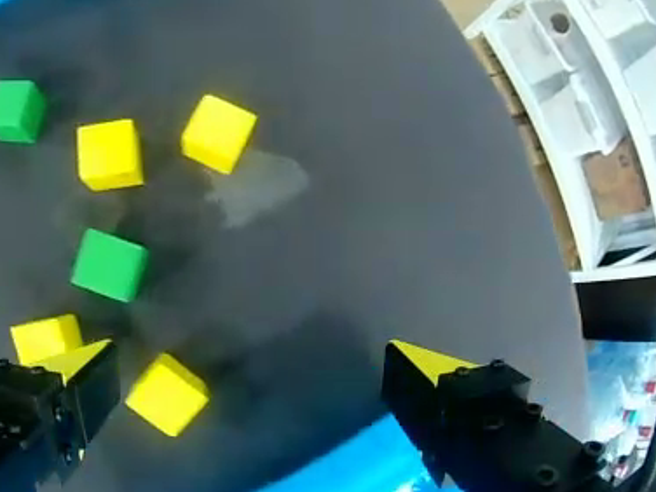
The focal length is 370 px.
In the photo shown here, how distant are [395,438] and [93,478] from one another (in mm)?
186

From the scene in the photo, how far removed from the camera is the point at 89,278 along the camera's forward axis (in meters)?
0.149

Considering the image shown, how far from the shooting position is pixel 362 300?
0.734ft

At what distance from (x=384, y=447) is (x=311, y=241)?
132 mm

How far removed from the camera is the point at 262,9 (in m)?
0.223

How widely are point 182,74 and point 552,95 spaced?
4.716 ft

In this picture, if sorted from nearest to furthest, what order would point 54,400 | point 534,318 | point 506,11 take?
point 54,400
point 534,318
point 506,11

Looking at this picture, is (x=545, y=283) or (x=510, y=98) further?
(x=510, y=98)

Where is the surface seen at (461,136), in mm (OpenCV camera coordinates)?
(105, -81, 263)

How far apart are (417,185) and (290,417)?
169 millimetres

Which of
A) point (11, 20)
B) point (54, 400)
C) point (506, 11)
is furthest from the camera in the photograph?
point (506, 11)

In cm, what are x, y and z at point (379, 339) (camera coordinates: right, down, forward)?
(3.3, 5.8, 22.5)

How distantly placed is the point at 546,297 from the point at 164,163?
313 mm

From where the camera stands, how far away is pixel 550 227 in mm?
288

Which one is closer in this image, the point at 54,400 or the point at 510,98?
the point at 54,400

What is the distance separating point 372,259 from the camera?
0.228 meters

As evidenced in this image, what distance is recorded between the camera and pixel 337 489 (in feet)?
0.565

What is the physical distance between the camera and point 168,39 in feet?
0.654

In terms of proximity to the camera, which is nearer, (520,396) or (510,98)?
(520,396)

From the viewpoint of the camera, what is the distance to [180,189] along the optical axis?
19.5cm

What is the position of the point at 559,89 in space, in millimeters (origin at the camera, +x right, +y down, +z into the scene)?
(910, -557, 1113)

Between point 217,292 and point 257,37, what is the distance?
0.558 feet

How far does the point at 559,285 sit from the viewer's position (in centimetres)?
28.7
